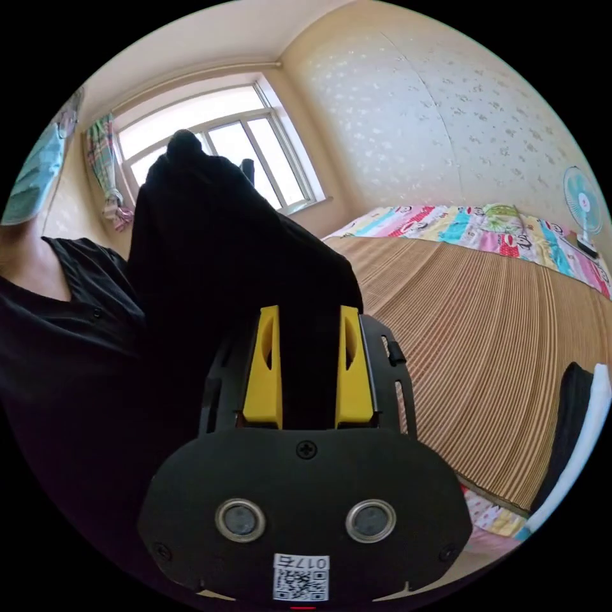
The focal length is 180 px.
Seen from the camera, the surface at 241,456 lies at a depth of 1.6 inches.
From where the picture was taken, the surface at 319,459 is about 1.7 inches away.
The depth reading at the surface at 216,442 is 1.8 inches.
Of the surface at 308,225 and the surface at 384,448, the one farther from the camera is the surface at 308,225.
